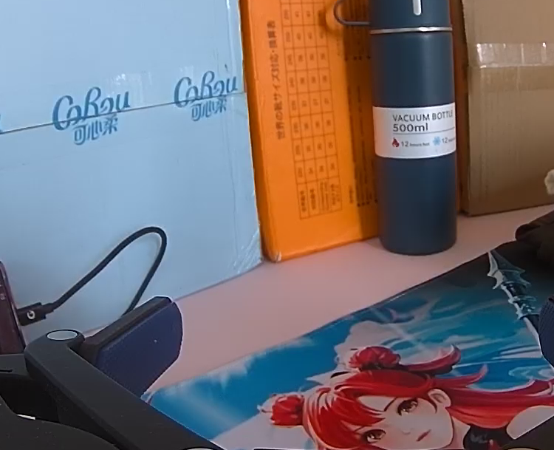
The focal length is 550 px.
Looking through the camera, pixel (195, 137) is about 38 centimetres away.
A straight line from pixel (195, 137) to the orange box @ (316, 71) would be 12 centimetres long.
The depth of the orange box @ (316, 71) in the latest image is 43 centimetres.
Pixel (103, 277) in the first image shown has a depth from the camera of 35 centimetres.
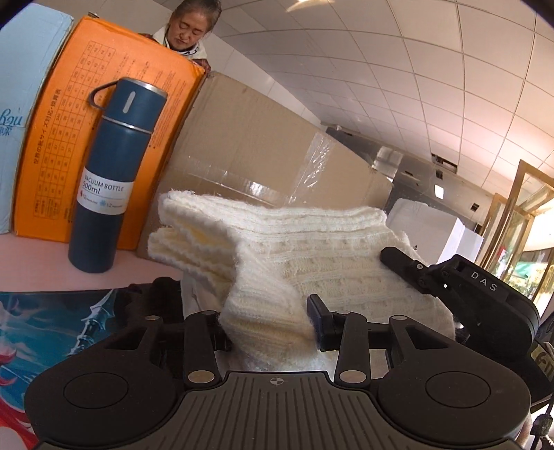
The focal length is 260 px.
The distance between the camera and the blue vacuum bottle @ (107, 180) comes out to 22 centimetres.
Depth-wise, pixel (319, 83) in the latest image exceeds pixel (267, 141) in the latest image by 333 centimetres.
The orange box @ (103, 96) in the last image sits 22 centimetres from the camera.
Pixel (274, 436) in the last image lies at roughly 4 centimetres from the camera.
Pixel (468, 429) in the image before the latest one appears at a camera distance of 22 centimetres.
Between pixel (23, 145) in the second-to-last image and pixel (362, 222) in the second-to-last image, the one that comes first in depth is pixel (23, 145) in the second-to-last image.
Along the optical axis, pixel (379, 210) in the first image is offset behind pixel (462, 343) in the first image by 16 centimetres.
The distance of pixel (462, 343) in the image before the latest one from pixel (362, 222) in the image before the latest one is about 20 centimetres.
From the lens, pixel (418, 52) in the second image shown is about 176 centimetres away.
